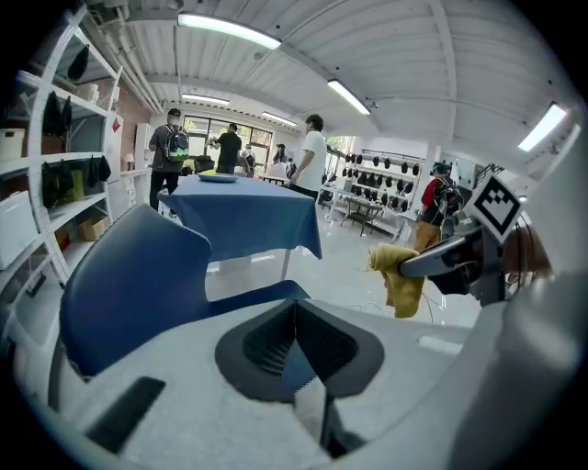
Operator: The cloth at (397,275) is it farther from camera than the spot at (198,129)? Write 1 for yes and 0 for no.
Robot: 0
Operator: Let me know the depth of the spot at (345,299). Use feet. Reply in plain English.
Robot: Maybe 3.6 feet.
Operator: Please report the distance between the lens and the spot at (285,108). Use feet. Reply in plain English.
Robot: 11.1 feet from the camera.
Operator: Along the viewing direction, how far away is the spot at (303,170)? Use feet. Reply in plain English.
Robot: Around 5.0 feet.
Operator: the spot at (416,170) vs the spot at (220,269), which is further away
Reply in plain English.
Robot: the spot at (416,170)
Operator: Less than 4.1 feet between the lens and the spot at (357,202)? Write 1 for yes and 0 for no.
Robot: 0
